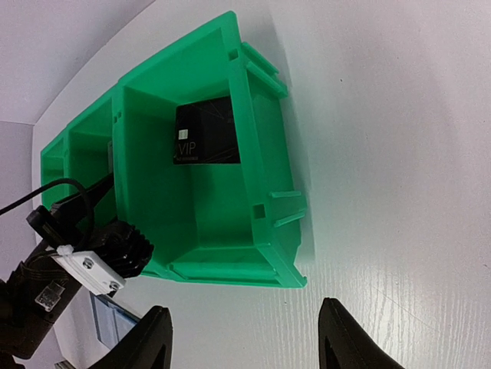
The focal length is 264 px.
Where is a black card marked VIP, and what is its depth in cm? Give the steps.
Location: (203, 138)
Opposite edges: (207, 100), (207, 164)
Span in the image = 164 - 100 = 64 px
Real span ~ 5.4 cm
Distance from the camera = focal length * real span / span in the image = 264 * 5.4 / 64 = 22.3 cm
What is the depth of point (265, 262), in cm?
16.6
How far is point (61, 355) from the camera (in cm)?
56.4
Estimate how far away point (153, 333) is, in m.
0.07
